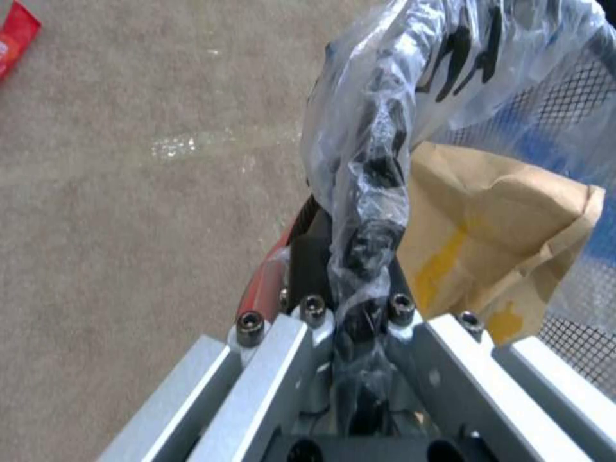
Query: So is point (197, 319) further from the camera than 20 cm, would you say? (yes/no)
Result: Yes.
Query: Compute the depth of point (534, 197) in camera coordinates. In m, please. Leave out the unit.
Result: 0.116
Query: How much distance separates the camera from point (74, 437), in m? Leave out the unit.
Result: 0.378
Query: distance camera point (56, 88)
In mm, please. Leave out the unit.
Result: 518
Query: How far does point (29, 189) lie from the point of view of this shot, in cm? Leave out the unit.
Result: 44.9
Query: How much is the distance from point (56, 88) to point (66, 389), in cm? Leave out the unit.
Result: 36.9
